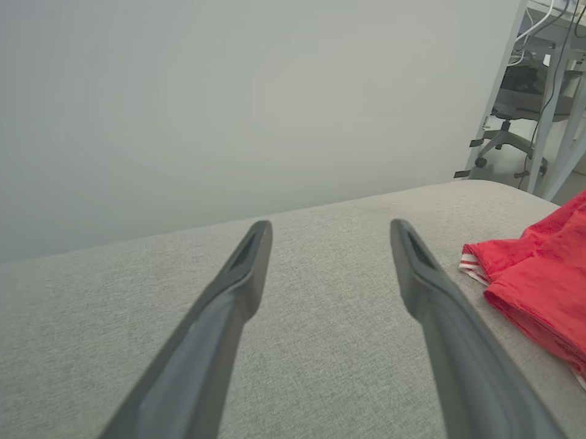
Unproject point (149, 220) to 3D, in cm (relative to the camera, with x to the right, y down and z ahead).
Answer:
(-22.8, 0.1, 49.5)

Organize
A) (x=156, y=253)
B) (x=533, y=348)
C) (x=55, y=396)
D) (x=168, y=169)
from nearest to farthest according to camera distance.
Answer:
(x=55, y=396), (x=533, y=348), (x=156, y=253), (x=168, y=169)

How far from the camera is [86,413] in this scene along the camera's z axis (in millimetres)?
175

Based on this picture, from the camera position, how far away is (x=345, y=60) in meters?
0.49

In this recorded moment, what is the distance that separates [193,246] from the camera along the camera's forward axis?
0.31 metres

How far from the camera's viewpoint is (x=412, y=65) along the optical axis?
0.54 m

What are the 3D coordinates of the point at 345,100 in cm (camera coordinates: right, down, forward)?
(9.5, -21.6, 52.7)

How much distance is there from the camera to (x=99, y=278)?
267 millimetres

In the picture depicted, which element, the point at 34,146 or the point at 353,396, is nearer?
the point at 353,396

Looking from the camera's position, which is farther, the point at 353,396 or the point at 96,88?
the point at 96,88

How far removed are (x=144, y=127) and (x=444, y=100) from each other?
586 millimetres

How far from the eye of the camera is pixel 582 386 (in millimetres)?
194

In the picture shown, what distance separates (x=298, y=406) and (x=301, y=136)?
1.425ft

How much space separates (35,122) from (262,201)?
1.091 feet

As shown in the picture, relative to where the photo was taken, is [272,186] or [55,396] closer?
[55,396]

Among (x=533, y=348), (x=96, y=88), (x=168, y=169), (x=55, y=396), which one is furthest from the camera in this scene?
(x=168, y=169)

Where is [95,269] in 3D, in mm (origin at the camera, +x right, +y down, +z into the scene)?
(-174, 44, 276)

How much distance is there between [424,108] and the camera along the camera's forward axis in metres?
0.60

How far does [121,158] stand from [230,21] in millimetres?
245

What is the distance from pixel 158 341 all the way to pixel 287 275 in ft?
0.38

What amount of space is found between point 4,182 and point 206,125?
263mm

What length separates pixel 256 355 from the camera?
20.6cm

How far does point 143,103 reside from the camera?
0.41 metres
